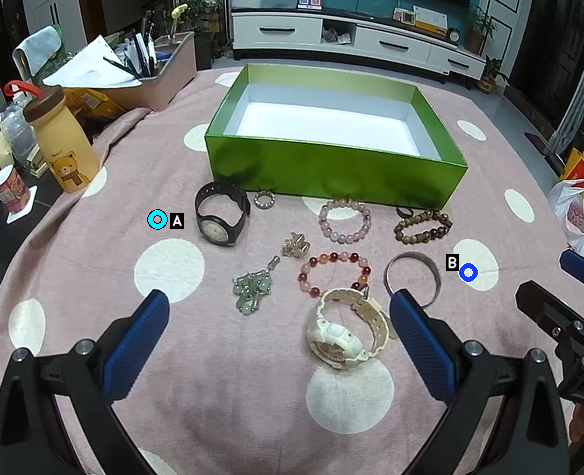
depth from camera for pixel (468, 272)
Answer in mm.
It's roughly 250 mm from the lens.
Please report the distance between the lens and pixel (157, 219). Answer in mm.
Roughly 262 mm from the viewpoint.
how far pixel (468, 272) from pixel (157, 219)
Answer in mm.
I'd say 345 mm.
